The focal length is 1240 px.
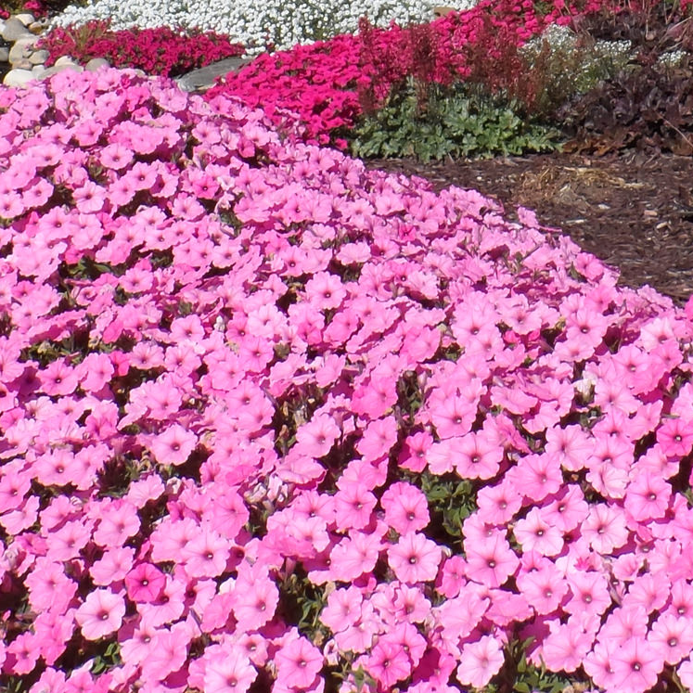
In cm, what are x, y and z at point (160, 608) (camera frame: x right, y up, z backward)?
(-32, -45, -220)

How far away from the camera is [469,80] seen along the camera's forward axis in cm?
614

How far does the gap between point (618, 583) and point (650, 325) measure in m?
0.55

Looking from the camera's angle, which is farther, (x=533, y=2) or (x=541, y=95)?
(x=533, y=2)

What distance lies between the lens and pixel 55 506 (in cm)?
241

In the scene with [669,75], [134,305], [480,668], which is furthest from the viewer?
[669,75]

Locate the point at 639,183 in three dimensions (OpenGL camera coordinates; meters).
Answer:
(1.27, 0.71, -5.37)

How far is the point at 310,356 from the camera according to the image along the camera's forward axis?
2654 mm

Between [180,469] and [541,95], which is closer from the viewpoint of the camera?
[180,469]

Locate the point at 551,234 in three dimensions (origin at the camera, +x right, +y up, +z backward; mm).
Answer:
(607, 334, -3668)

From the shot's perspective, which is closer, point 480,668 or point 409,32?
point 480,668

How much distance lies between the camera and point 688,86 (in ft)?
19.0

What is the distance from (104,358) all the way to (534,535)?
3.45ft

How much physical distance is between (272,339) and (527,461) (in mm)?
694

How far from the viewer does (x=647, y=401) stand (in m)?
2.28

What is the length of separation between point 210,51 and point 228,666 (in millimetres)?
6920

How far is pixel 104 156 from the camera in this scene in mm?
3361

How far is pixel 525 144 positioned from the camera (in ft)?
19.1

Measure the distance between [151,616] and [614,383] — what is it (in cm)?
91

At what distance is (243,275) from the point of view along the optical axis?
9.37ft

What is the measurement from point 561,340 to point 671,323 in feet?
0.79

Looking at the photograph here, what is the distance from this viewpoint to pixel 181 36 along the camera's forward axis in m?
8.72

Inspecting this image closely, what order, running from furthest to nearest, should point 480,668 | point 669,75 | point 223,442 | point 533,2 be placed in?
point 533,2 > point 669,75 > point 223,442 > point 480,668
